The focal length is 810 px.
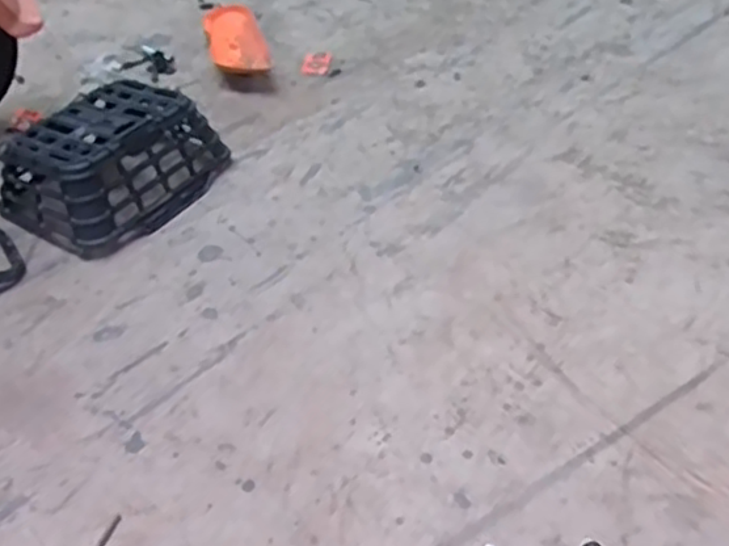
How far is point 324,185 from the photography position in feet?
4.176

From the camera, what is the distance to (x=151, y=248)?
1175 millimetres

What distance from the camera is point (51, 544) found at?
0.842 m

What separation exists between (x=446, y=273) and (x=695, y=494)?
42.1 centimetres

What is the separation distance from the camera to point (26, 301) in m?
1.086

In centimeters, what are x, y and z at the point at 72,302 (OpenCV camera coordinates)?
(-39.3, 4.0, 108.0)

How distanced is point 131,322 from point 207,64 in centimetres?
65.5

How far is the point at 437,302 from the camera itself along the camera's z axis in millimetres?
1090

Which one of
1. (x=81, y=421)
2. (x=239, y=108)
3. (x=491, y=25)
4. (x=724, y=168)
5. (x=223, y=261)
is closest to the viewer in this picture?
(x=81, y=421)

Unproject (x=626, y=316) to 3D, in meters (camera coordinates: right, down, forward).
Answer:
(0.338, 0.056, 1.053)

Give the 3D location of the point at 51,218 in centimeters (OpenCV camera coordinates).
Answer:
(-45.5, -7.9, 116.3)

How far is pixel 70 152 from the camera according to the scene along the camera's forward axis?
1.142 metres

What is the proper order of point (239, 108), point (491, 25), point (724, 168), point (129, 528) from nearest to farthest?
point (129, 528) → point (724, 168) → point (239, 108) → point (491, 25)

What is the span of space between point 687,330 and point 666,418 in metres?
0.144

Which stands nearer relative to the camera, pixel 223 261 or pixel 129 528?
pixel 129 528

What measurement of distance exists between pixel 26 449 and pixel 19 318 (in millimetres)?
214

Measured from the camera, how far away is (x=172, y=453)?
924 millimetres

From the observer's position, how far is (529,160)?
4.308 ft

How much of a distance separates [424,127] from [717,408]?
0.682 m

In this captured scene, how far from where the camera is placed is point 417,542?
0.836m

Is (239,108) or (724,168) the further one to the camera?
(239,108)

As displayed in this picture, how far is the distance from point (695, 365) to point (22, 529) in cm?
79.5

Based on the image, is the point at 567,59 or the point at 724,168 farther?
the point at 567,59
